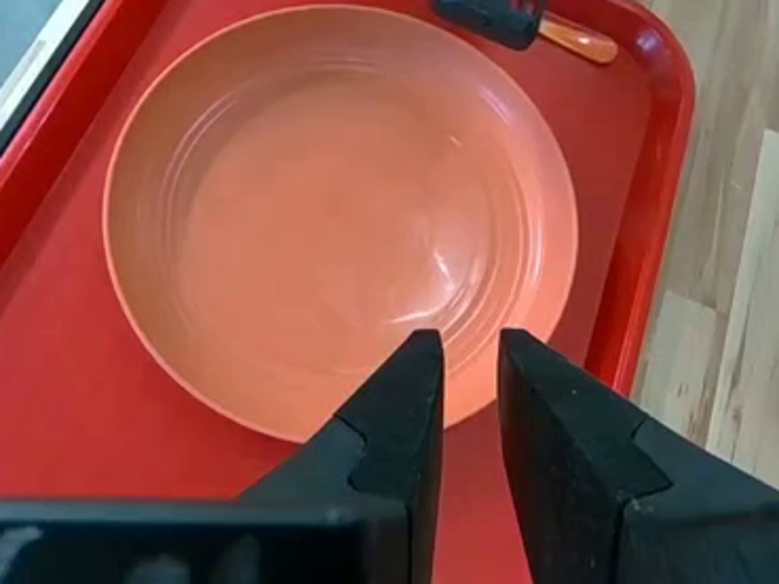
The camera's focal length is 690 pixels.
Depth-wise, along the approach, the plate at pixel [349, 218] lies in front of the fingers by twenty-eight centimetres.
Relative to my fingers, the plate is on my left.
